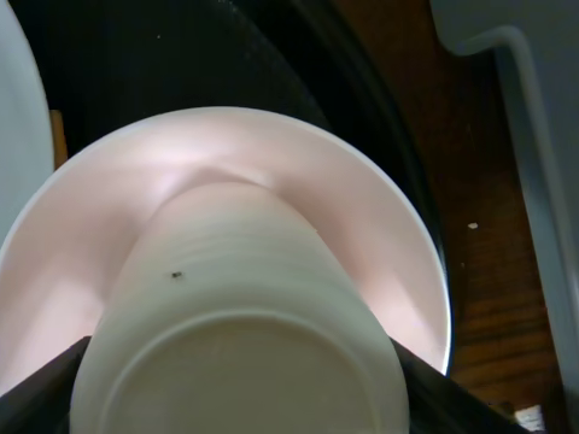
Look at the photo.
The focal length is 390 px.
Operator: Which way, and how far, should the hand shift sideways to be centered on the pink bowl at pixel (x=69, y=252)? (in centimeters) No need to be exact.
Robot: 5 cm to the left
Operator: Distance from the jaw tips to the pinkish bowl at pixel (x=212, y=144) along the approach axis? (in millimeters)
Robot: 35 mm
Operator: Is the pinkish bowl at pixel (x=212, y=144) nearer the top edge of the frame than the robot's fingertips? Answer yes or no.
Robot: yes
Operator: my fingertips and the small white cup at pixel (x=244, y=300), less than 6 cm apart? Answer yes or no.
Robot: yes
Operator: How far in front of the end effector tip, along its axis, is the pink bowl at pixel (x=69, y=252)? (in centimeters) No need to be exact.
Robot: 3 cm
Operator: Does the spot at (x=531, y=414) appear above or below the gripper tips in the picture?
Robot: below
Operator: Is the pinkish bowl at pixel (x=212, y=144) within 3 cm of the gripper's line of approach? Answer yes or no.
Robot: no
